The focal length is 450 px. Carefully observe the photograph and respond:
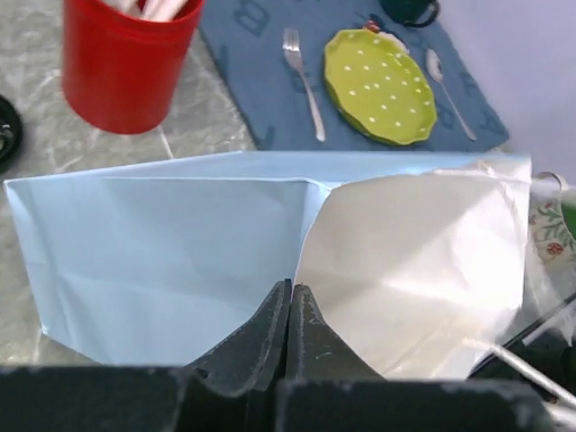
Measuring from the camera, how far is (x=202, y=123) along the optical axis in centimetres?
51.3

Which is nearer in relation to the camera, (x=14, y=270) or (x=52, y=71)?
(x=14, y=270)

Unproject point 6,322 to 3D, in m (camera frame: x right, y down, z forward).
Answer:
(-0.223, 0.084, 0.357)

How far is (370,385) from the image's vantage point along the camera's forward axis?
32mm

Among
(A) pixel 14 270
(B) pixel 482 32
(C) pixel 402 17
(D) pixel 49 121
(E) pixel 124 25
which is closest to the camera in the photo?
(E) pixel 124 25

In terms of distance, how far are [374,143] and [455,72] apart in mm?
291

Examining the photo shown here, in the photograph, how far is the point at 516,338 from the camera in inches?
23.23

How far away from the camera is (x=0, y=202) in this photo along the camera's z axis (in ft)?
1.283

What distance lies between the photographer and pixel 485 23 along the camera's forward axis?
2.670 feet

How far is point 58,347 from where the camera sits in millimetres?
363

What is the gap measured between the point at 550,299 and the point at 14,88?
2.468ft

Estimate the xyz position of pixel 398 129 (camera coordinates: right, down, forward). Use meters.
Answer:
(0.161, -0.126, 0.646)

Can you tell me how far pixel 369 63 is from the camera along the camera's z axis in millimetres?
674

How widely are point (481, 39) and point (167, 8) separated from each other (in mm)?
657

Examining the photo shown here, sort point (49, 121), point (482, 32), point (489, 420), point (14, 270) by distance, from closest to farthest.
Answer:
point (489, 420)
point (14, 270)
point (49, 121)
point (482, 32)

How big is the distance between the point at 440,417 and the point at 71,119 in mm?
485

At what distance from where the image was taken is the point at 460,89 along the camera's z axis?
77.6 cm

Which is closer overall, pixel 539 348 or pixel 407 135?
pixel 539 348

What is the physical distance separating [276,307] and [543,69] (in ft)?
2.673

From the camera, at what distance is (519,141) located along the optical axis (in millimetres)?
805

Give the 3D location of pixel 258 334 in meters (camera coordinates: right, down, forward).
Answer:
(-0.006, 0.026, 0.097)

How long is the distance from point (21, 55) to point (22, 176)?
132 millimetres

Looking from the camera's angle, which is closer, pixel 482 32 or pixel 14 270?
pixel 14 270
